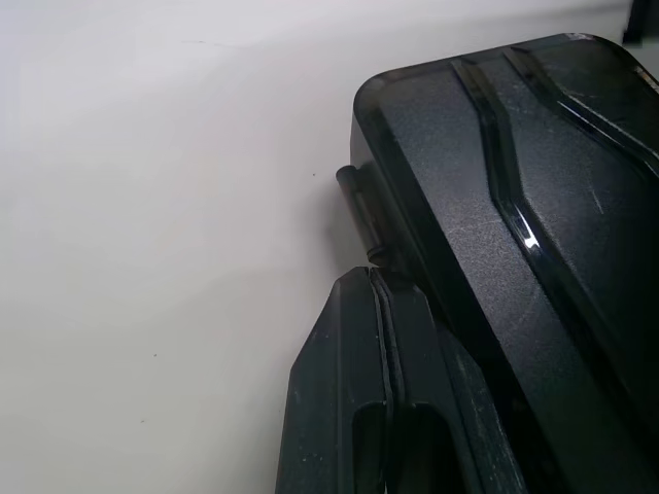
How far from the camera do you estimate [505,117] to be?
0.312 ft

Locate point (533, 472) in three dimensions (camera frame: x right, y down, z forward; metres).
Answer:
(0.033, 0.036, 0.064)

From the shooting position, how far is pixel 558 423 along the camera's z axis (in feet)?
0.216

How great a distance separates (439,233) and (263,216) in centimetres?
5.1

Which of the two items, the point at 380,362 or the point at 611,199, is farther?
the point at 611,199

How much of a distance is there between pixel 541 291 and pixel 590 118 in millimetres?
50

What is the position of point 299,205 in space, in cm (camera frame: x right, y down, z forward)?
(-0.8, -1.3, 11.3)

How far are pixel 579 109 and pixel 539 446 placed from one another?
7.8cm

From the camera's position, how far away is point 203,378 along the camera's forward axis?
3.70 inches

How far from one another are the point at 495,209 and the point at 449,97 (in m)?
0.032

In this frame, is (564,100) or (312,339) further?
(564,100)

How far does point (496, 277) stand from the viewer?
0.251 feet

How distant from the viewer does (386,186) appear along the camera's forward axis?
0.089 meters

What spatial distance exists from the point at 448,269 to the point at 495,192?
0.071ft

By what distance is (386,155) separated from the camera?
0.294 ft

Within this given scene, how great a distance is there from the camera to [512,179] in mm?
87

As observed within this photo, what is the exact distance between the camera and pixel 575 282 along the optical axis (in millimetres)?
77

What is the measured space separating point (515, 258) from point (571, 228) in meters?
0.015

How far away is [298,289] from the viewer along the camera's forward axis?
104 mm

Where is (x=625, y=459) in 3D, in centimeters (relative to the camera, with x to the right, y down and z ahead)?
(4.7, 3.3, 6.4)
